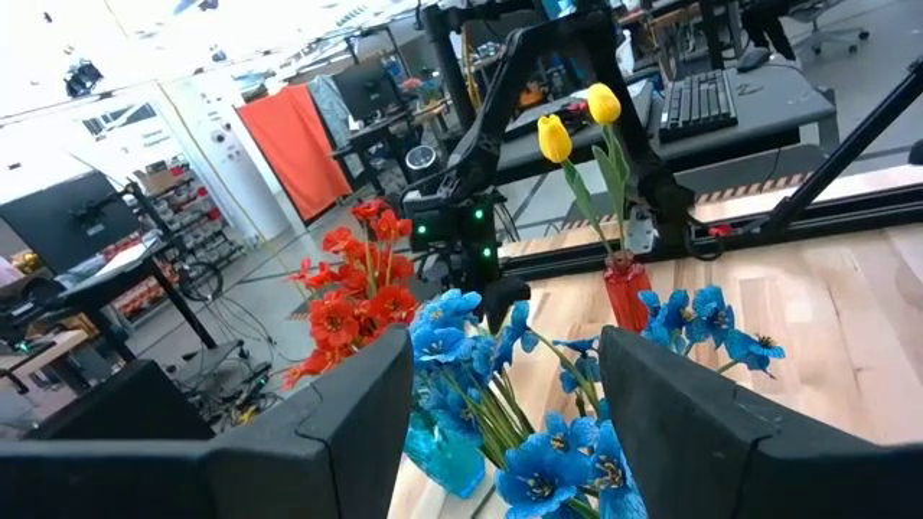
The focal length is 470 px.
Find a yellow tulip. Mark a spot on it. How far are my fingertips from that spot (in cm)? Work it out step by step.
Where the fingertips would meet: at (509, 345), depth: about 11.0 cm
Yellow tulip: at (555, 144), depth: about 47.2 cm
Forward = object depth - fingertip depth = 47.2 - 11.0 = 36.2 cm
Right of the fingertips: about 8.1 cm
Down from the fingertips: about -13.9 cm
Straight-line distance = sqrt(forward^2 + right^2 + down^2) = sqrt(36.2^2 + 8.1^2 + (-13.9)^2) = 39.6 cm
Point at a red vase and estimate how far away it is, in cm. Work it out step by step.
Position in the image: (626, 278)
Opposite edges: (609, 298), (649, 286)
Size in pixels = sqrt((649 - 609)^2 + (298 - 286)^2) = 42 px
True size: about 5.0 cm
Distance from the camera = focal length * true size / size in pixels = 470 * 5.0 / 42 = 56.0 cm
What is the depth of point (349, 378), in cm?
7.7
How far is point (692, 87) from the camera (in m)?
1.264
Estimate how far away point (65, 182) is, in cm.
260.7
